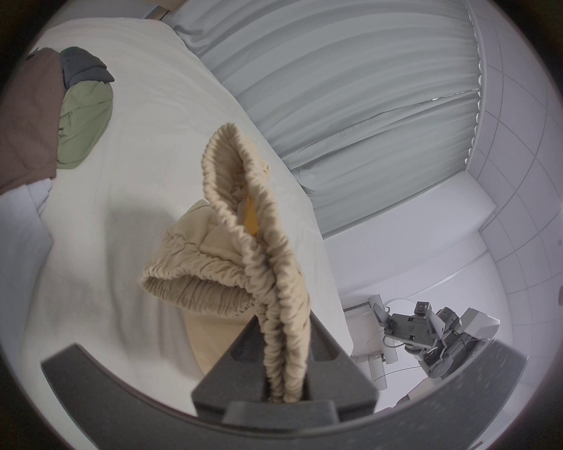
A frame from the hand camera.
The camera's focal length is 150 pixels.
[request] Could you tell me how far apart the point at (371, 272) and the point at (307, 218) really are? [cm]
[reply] About 156 cm.
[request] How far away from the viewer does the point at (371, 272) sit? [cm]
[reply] About 193 cm.
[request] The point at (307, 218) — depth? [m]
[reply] About 1.10 m.
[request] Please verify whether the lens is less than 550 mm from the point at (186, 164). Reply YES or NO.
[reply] YES.
